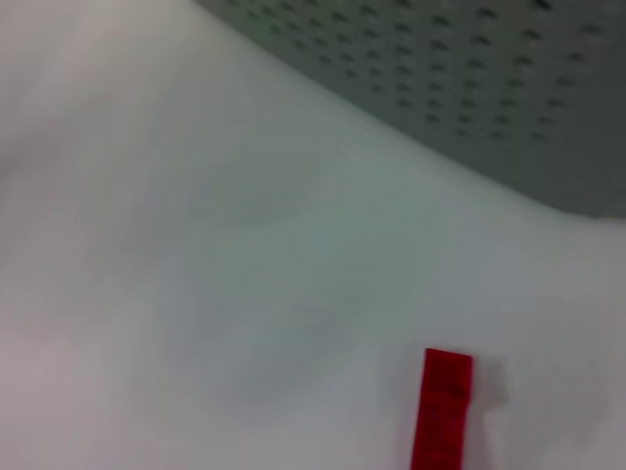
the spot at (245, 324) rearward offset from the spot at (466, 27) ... 89 mm.
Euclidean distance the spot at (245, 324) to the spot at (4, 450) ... 103 mm.
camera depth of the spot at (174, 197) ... 237 mm.
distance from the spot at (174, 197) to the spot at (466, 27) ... 141 mm.
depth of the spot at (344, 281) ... 219 mm.
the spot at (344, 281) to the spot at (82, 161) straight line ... 121 mm.
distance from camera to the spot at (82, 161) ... 247 mm.
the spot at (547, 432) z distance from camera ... 197 mm.
